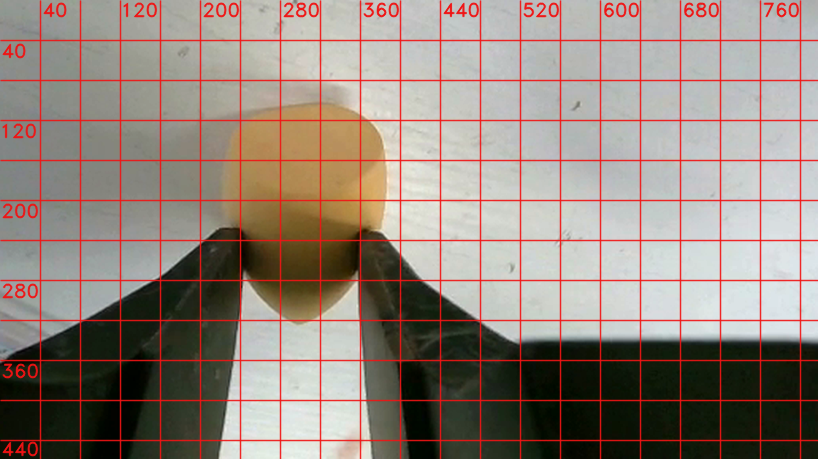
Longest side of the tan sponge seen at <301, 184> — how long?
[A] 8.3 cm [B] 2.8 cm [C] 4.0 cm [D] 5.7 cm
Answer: D
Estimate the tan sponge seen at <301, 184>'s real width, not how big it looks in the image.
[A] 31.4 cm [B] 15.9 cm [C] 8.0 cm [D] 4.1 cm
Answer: D
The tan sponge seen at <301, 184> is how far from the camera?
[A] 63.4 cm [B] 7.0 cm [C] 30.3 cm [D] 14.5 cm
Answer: D
